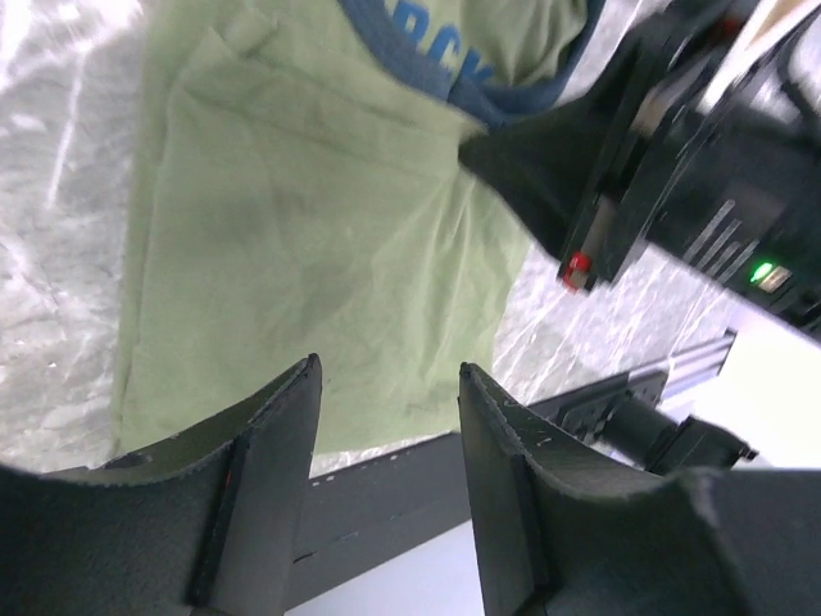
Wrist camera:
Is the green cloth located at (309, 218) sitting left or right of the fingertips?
Left.
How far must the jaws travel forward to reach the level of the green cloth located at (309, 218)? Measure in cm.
Approx. 10.9 cm.
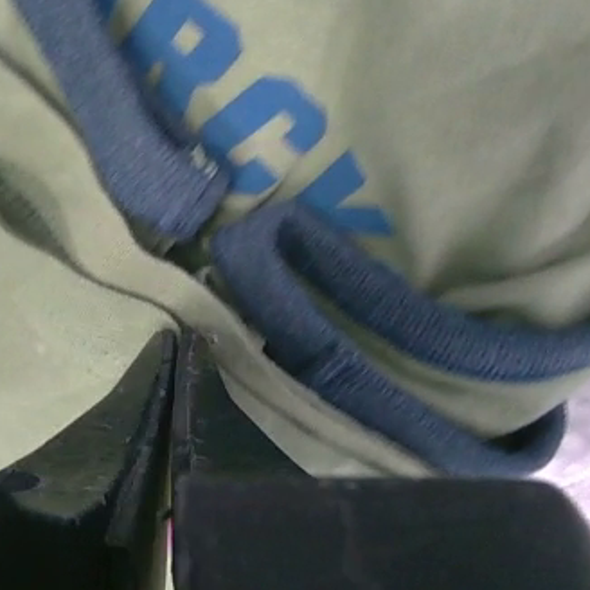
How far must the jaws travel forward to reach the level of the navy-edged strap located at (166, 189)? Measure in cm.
Approx. 2.0 cm.
